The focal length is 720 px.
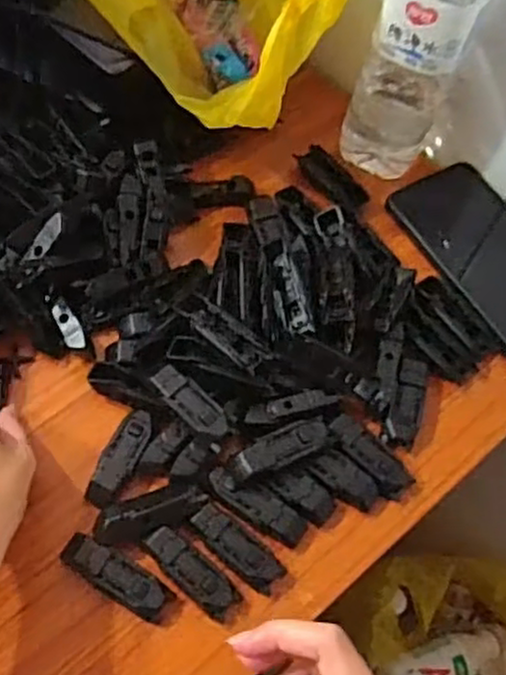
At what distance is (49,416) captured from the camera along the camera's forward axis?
44.5cm

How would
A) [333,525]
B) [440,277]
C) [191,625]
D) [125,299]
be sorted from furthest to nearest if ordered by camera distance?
[440,277] > [125,299] > [333,525] > [191,625]

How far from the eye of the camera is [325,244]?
0.52 meters

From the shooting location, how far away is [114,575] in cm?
38.9

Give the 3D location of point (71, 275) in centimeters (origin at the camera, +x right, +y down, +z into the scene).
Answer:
(-12.4, -4.2, 48.1)

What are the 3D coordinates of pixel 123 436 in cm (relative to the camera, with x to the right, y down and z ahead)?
(-7.9, 6.1, 43.3)

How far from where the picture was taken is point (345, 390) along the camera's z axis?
46.5cm

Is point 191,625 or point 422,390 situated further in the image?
point 422,390

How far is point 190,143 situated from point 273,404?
241 millimetres

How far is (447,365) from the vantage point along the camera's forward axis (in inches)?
19.56

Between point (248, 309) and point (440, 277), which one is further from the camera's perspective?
point (440, 277)

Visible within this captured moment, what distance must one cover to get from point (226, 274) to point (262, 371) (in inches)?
2.66

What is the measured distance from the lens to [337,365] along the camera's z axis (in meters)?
0.47

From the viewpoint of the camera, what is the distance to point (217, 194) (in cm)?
54.0

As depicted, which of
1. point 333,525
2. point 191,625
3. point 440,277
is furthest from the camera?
point 440,277

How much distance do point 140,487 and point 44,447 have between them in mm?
65

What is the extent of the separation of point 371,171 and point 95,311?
25.5cm

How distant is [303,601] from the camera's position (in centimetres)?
41.2

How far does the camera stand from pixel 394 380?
471 millimetres

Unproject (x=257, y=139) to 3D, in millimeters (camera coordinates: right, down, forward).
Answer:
(2, -158, 587)

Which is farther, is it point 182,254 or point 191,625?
point 182,254

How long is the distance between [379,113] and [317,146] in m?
0.05

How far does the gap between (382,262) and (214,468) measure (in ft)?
0.65
